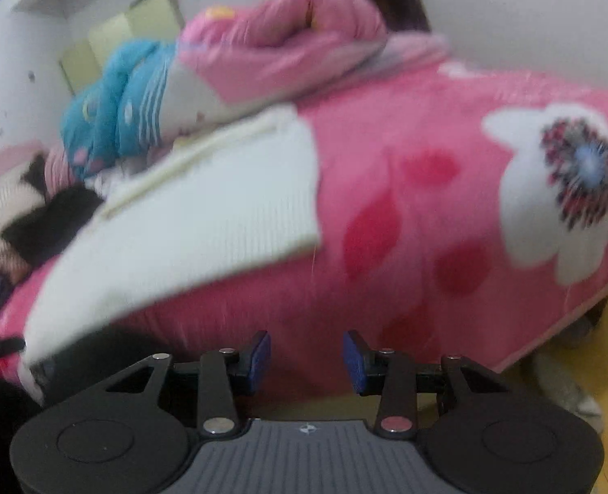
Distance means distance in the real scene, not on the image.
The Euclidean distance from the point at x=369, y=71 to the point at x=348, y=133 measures 0.450 m.
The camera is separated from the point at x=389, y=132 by 0.302 m.
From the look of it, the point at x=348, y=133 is 0.342 m from the camera.
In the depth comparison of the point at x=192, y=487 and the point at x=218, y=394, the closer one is the point at x=192, y=487.
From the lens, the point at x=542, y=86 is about 0.323 m away.
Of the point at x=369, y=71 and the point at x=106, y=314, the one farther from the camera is the point at x=369, y=71.
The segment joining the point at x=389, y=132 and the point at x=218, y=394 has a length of 0.304 m.
